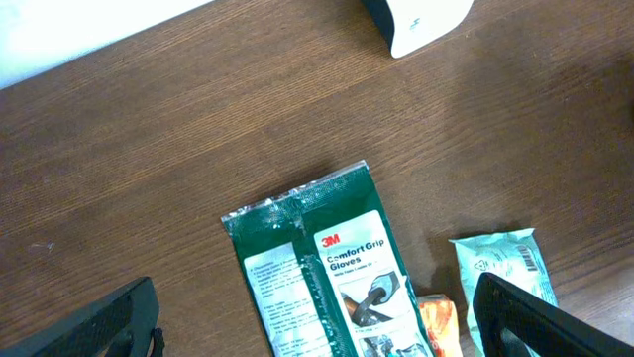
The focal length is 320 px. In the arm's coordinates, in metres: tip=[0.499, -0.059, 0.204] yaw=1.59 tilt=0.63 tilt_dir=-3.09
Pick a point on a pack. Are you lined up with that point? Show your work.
Pack: at (327, 268)
Spot straight below the gripper: (320, 255)
Error right in the picture ≈ 0.006 m
Error up in the picture ≈ -0.010 m
Picture right, in the arm's axes = (cos(yaw), sin(yaw)) = (cos(1.59), sin(1.59)) = (-0.019, 1.000)
Picture up, in the arm's axes = (-sin(yaw), cos(yaw)) = (-1.000, -0.019)
Move = error right × picture right + error up × picture up = 0.006 × (-0.019, 1.000) + (-0.010) × (-1.000, -0.019) = (0.010, 0.006) m
Goal = tip + move = (0.499, -0.059) + (0.010, 0.006) = (0.509, -0.053) m
Distance to move = √(0.010² + 0.006²) = 0.012 m
Lined up (within 0.02 m)? 0.012 < 0.02, so yes
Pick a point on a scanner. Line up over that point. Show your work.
Scanner: at (416, 20)
Spot straight below the gripper: (320, 255)
Error right in the picture ≈ 0.083 m
Error up in the picture ≈ 0.203 m
Picture right, in the arm's axes = (cos(yaw), sin(yaw)) = (cos(1.59), sin(1.59)) = (-0.019, 1.000)
Picture up, in the arm's axes = (-sin(yaw), cos(yaw)) = (-1.000, -0.019)
Move = error right × picture right + error up × picture up = 0.083 × (-0.019, 1.000) + 0.203 × (-1.000, -0.019) = (-0.205, 0.079) m
Goal = tip + move = (0.499, -0.059) + (-0.205, 0.079) = (0.294, 0.020) m
Distance to move = √((-0.205)² + 0.079²) = 0.220 m
Already lined up (within 0.02 m)? 0.220 ≥ 0.02, so no
